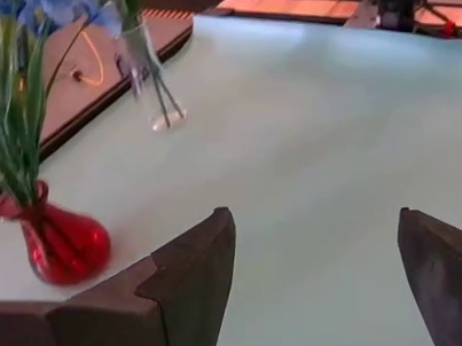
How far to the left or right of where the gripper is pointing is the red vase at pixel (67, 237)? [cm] left by 20.4 centimeters
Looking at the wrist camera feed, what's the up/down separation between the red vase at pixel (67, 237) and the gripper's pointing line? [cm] down by 12.1 centimeters
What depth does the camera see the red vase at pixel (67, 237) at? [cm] 32.6 centimeters
